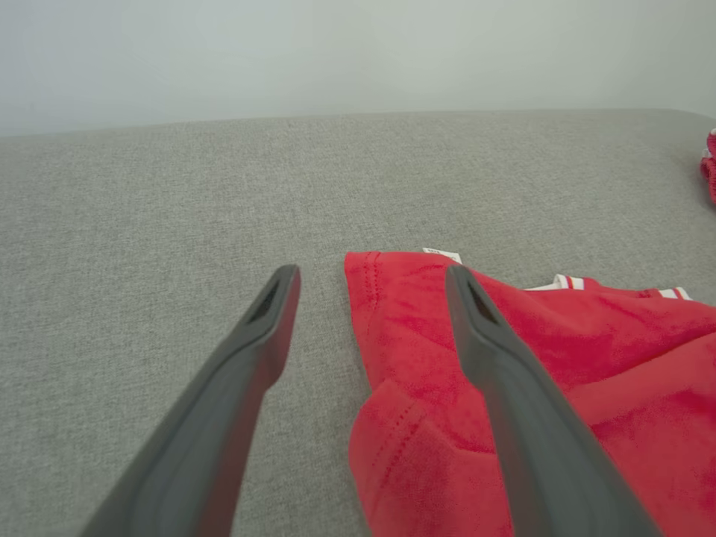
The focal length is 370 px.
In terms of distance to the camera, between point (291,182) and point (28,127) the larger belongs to point (28,127).
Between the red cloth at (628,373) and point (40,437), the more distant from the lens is the red cloth at (628,373).
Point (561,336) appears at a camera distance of 17.6 cm.
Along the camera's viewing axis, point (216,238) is 19.8 cm out.
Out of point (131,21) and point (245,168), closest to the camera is point (245,168).
